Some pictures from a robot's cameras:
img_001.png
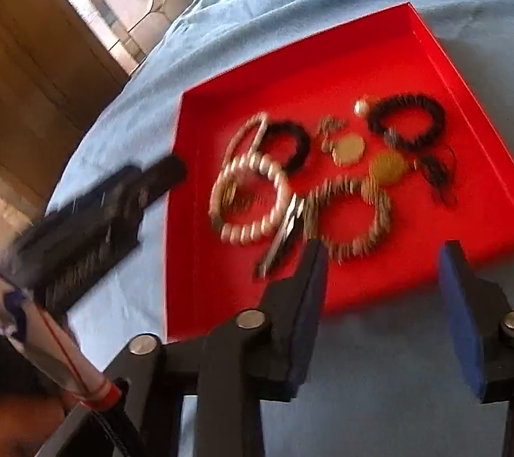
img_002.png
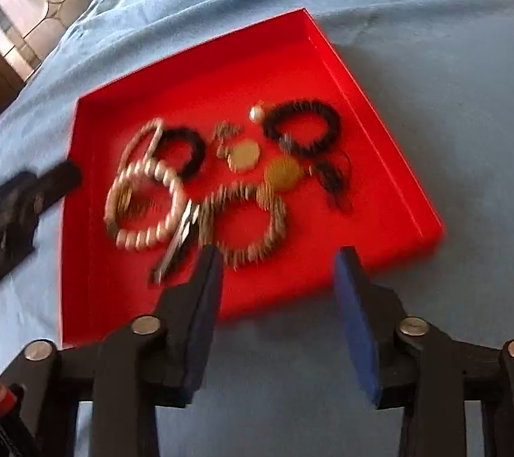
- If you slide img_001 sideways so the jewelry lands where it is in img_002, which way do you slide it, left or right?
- Left
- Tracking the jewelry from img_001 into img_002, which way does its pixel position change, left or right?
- Left
